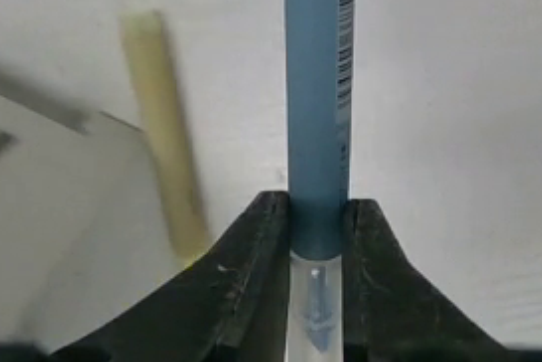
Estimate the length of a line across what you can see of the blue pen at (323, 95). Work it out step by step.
True span: about 1.1 cm
Edges: (286, 95), (350, 95)
Apparent span = 350 - 286 = 64 px
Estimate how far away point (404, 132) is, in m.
0.245
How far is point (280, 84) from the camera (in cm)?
24.1
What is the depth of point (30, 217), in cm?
18.2
